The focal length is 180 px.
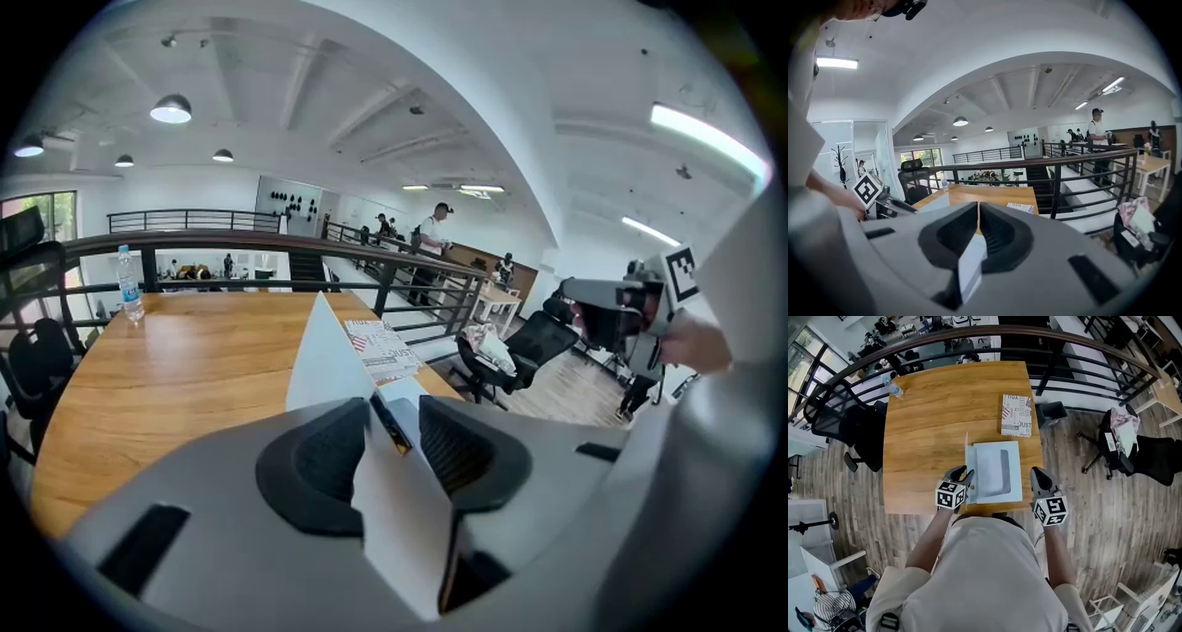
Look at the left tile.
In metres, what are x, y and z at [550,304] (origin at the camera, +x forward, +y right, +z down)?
(1.318, 1.375, -0.045)

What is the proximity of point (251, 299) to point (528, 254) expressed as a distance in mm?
5903

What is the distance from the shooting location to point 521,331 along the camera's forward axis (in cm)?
146.2

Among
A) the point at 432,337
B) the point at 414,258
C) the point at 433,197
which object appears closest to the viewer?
the point at 414,258

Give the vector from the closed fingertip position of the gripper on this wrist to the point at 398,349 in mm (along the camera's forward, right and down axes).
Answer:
(450, 15, 71)

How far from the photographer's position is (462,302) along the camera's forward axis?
6.976 feet

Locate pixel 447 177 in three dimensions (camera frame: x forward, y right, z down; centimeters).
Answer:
(496.5, 177.1, -409.6)

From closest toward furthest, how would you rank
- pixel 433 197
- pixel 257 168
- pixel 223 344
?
pixel 223 344, pixel 257 168, pixel 433 197

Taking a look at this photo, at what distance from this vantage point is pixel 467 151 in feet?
10.60

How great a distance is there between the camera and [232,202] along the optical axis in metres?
4.20

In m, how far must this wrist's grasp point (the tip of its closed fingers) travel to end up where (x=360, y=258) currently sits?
1.00

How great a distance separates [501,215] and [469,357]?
546.0 cm

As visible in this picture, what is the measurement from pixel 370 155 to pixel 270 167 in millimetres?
3184

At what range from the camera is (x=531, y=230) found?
4.17m

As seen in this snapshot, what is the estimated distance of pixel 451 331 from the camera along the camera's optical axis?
225.1 cm

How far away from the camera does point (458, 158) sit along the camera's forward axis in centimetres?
367.2

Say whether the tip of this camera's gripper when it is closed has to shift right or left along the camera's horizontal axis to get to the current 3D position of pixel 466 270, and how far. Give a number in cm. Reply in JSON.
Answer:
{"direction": "right", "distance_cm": 70.5}

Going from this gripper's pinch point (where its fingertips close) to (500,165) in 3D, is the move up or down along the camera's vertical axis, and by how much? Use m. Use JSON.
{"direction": "up", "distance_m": 1.554}

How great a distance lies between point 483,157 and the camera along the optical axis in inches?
126.67

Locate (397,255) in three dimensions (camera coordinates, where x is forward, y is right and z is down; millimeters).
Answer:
(1170, 40, -344)

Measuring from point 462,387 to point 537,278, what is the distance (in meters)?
4.56

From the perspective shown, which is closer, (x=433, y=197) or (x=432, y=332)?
(x=432, y=332)

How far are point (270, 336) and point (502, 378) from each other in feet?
4.45

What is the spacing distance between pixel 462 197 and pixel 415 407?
7037mm

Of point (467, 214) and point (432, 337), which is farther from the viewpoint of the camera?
point (467, 214)

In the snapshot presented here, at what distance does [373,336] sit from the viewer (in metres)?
0.59

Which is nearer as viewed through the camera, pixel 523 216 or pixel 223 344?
pixel 223 344
